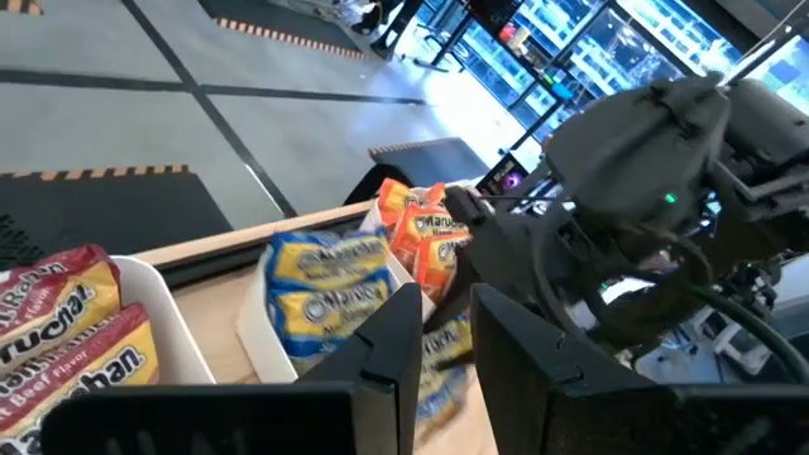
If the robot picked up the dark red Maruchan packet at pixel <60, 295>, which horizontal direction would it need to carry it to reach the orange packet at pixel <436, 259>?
right
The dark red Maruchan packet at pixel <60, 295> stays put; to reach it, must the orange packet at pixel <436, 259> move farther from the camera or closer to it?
closer
